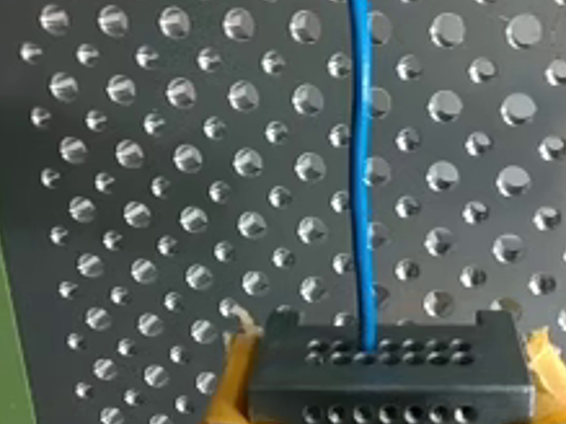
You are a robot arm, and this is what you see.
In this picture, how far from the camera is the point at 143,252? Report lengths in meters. 0.265 m
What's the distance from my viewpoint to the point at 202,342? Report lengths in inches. 10.5 in
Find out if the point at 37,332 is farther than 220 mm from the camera Yes
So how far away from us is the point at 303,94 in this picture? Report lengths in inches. 8.9 in
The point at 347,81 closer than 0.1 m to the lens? No
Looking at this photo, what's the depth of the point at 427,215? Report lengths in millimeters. 224 mm
